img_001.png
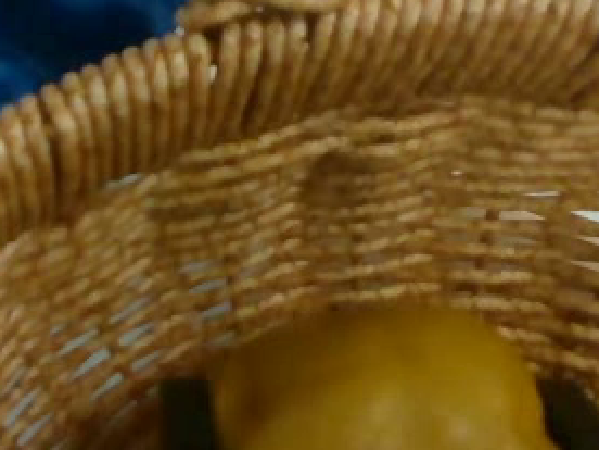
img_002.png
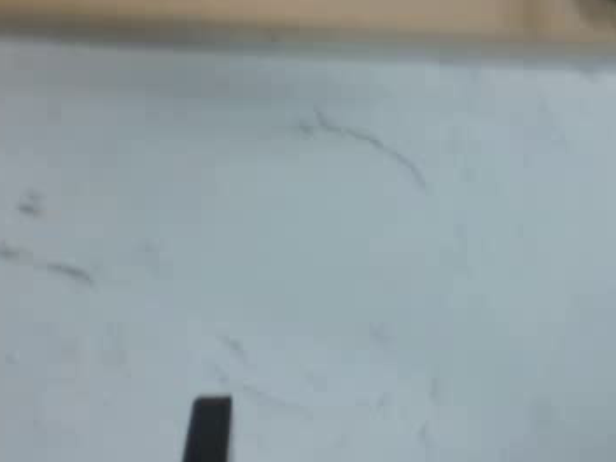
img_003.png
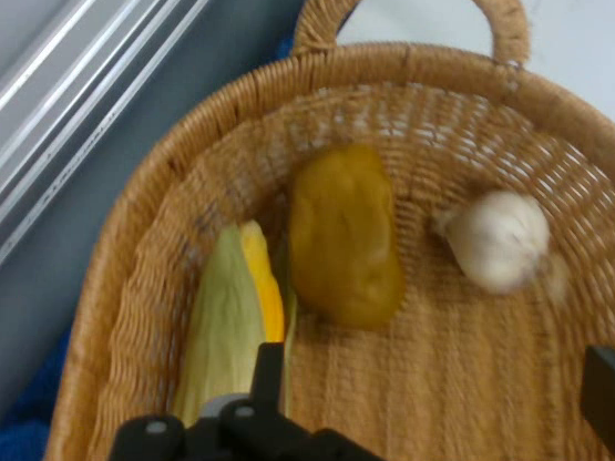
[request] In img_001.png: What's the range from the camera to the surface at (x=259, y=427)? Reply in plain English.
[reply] I'd say 16.6 centimeters.
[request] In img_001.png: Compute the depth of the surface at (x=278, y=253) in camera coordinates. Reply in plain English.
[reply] Looks like 20.5 centimeters.
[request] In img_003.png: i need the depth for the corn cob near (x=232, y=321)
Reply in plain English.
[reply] 28.7 centimeters or so.
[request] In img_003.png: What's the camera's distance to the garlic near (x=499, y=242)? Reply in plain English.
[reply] Depth: 31.3 centimeters.
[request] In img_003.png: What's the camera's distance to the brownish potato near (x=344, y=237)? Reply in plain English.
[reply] About 30.4 centimeters from the camera.
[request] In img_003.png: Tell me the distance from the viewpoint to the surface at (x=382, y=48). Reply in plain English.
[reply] 32.3 centimeters or so.
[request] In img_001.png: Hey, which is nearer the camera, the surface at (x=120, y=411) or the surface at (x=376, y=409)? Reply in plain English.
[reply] The surface at (x=376, y=409) is nearer the lens.
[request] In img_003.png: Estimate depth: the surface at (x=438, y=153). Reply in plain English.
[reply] Maybe 36.0 centimeters.
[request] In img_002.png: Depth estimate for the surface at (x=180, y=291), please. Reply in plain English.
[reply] Maybe 38.7 centimeters.
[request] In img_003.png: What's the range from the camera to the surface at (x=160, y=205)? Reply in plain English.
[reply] Roughly 31.2 centimeters from the viewpoint.
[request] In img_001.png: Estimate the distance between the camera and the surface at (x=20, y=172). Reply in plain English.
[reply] Roughly 16.6 centimeters from the viewpoint.
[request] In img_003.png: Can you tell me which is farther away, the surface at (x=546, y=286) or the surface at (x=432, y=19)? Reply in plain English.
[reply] The surface at (x=432, y=19) sits farther back.
